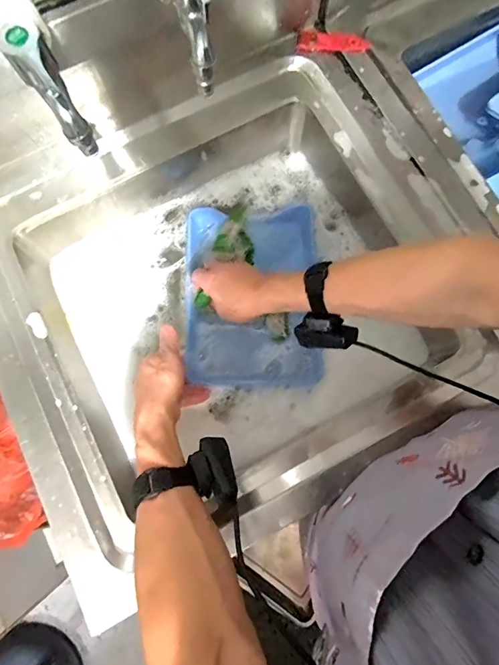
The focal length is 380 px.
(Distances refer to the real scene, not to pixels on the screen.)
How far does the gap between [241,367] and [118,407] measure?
18.5 centimetres

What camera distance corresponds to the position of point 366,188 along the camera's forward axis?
51.6 centimetres

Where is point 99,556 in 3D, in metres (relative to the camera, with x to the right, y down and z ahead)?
(-0.166, 0.248, 0.423)

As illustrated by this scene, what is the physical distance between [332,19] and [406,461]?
1.929 ft

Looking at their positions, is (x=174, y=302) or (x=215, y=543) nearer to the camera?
(x=215, y=543)

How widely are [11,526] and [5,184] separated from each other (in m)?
0.659

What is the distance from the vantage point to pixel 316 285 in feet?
1.397

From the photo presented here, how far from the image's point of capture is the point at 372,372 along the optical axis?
1.670ft

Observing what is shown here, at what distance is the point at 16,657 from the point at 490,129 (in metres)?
2.001

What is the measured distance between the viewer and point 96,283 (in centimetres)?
60.4

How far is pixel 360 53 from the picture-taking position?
537 millimetres

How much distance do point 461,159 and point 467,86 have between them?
23.1 centimetres

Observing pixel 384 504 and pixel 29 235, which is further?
pixel 29 235

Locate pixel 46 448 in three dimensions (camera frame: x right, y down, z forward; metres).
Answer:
(-0.235, 0.134, 0.442)

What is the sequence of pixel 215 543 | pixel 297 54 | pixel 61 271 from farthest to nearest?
pixel 61 271 > pixel 297 54 > pixel 215 543

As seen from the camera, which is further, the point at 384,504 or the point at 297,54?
the point at 297,54

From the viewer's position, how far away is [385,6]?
0.559 meters

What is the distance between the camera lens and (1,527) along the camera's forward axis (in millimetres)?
758

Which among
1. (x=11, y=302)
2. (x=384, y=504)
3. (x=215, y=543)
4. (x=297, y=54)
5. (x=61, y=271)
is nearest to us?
(x=384, y=504)

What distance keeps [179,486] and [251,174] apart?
1.602 ft

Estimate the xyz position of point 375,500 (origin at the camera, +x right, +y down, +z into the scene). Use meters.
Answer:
(0.102, 0.136, 0.309)

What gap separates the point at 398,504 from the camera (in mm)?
273

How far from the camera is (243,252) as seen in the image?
620mm
